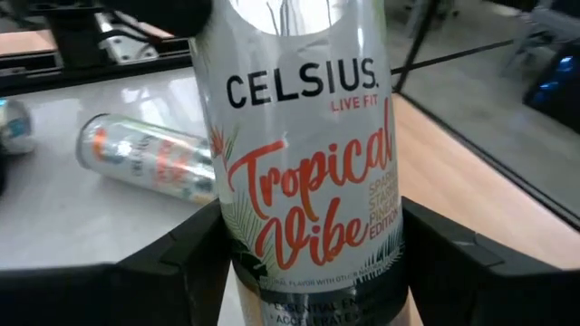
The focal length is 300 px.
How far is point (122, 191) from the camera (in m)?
0.273
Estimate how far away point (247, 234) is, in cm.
7.7
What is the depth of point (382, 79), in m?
0.076
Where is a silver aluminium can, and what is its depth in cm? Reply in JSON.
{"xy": [140, 153], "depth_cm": 23.6}
